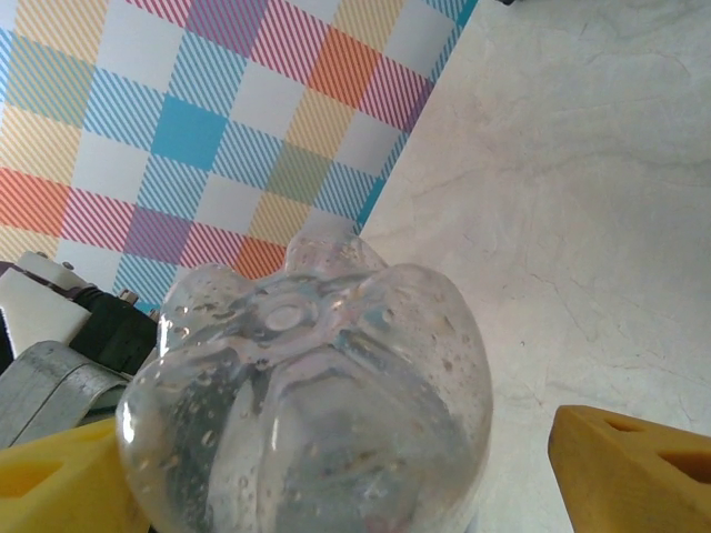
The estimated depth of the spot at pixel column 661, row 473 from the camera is 0.063 metres.
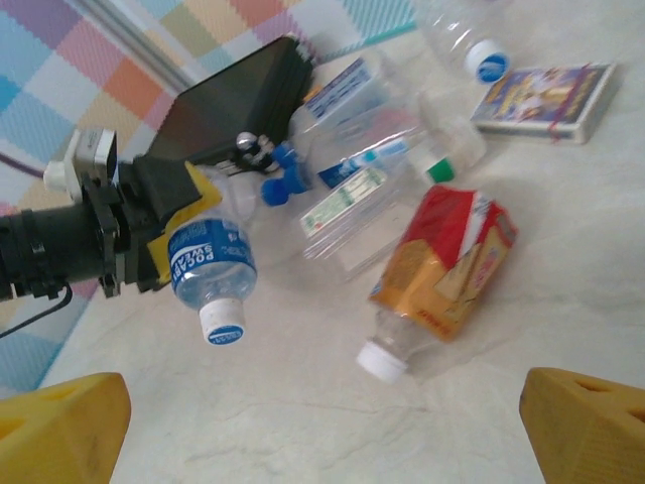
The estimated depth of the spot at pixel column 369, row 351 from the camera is 0.251 metres.
